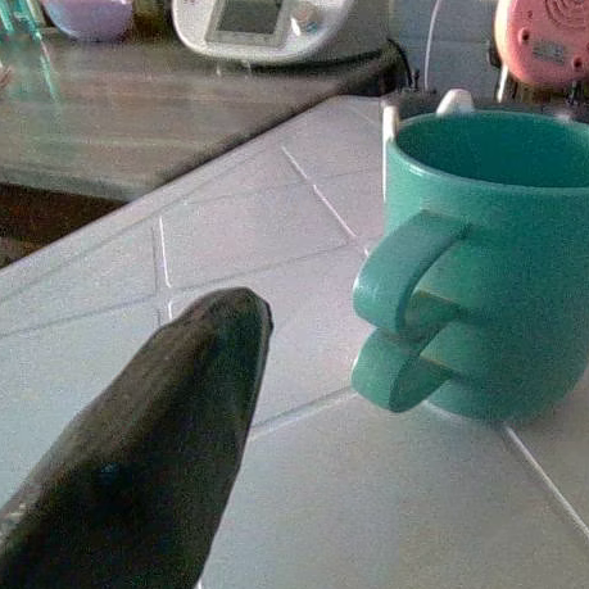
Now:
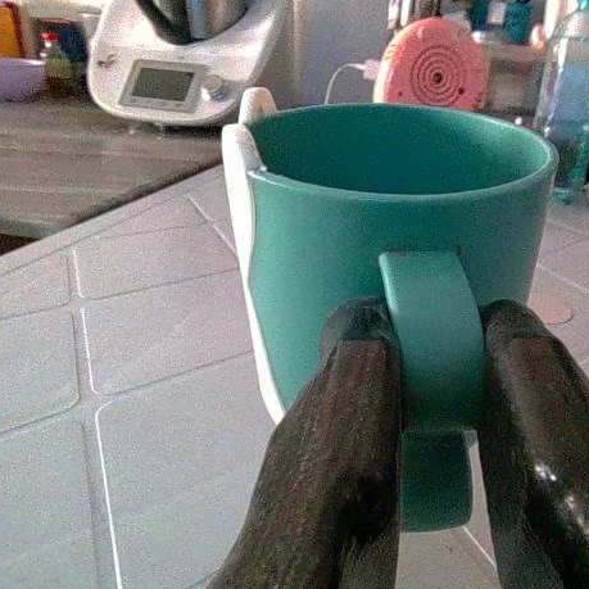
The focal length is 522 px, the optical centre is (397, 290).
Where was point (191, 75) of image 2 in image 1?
[280, 3]
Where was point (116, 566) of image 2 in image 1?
out of view
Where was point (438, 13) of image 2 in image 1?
out of view
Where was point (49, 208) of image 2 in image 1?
[136, 165]
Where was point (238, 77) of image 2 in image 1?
[330, 2]
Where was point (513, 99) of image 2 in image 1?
out of view
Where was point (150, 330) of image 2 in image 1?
hidden
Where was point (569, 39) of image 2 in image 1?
out of view
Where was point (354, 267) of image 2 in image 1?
moved
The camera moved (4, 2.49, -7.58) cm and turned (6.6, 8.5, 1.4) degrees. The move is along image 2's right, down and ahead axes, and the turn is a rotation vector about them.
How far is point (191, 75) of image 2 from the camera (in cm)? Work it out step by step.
Match in image 1: (280, 3)
Lens distortion: small
With the camera's turn undone = (280, 3) rotated by (-6.6, -8.5, -1.4) degrees = (198, 70)
Parallax in x = 198 - 191 = 7 px, too small to triangulate
Depth ≈ 78.2 cm
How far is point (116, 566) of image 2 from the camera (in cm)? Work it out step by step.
Match in image 1: out of view, so can't triangulate
Depth ≈ 15.8 cm
